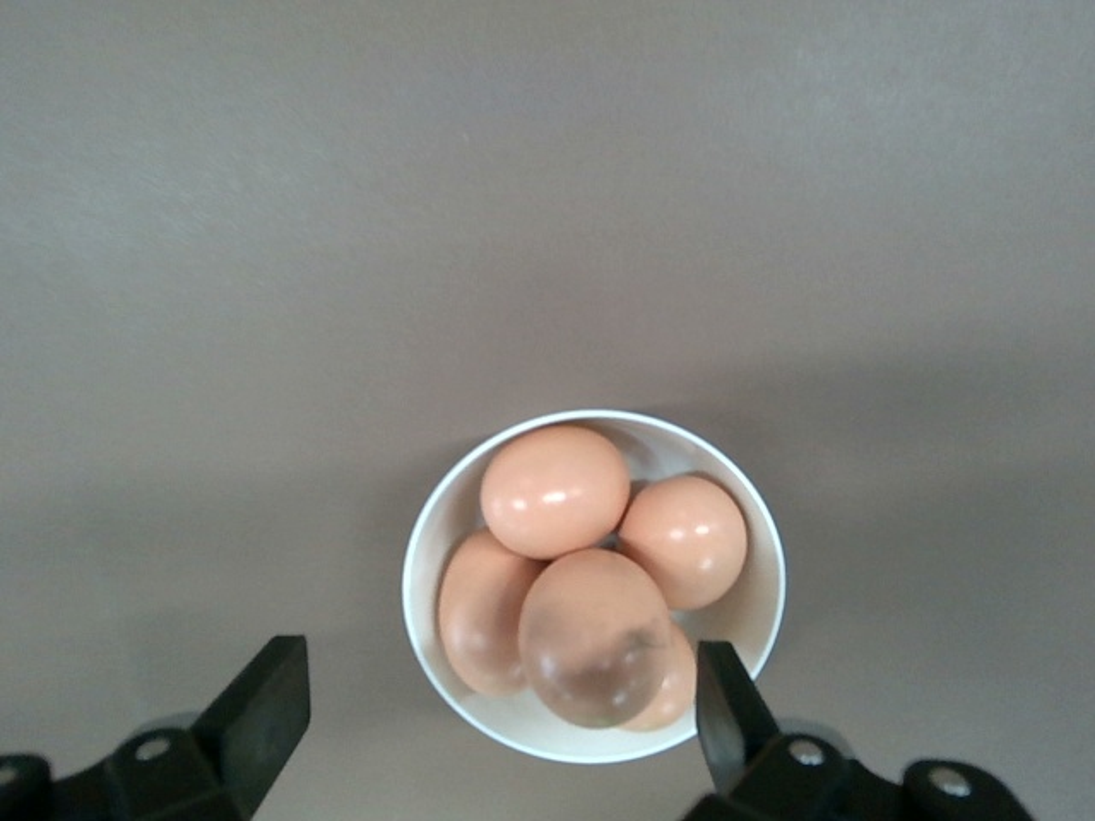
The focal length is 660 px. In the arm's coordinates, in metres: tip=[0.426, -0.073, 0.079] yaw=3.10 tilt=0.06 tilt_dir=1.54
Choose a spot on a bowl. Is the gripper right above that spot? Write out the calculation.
Bowl: at (659, 448)
Spot straight below the gripper: (515, 584)
Gap right in the picture ~ 0.049 m
Gap up in the picture ~ 0.035 m
Picture right, in the arm's axes = (cos(yaw), sin(yaw)) = (cos(3.10), sin(3.10)) = (-0.999, 0.042)
Picture up, in the arm's axes = (-sin(yaw), cos(yaw)) = (-0.042, -0.999)
Move = gap right * picture right + gap up * picture up = 0.049 * (-0.999, 0.042) + 0.035 * (-0.042, -0.999) = (-0.050, -0.033) m
Target = tip + move = (0.426, -0.073) + (-0.050, -0.033) = (0.376, -0.106) m
Length of the move = sqrt((-0.050)**2 + (-0.033)**2) = 0.060 m
Lined up (within 0.02 m)? 0.060 >= 0.02, so no
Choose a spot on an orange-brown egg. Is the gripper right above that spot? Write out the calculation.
Orange-brown egg: at (594, 614)
Spot straight below the gripper: (515, 584)
Gap right in the picture ~ 0.022 m
Gap up in the picture ~ 0.003 m
Picture right, in the arm's axes = (cos(yaw), sin(yaw)) = (cos(3.10), sin(3.10)) = (-0.999, 0.042)
Picture up, in the arm's axes = (-sin(yaw), cos(yaw)) = (-0.042, -0.999)
Move = gap right * picture right + gap up * picture up = 0.022 * (-0.999, 0.042) + 0.003 * (-0.042, -0.999) = (-0.022, -0.002) m
Target = tip + move = (0.426, -0.073) + (-0.022, -0.002) = (0.404, -0.075) m
Length of the move = sqrt((-0.022)**2 + (-0.002)**2) = 0.022 m
Lined up (within 0.02 m)? 0.022 >= 0.02, so no
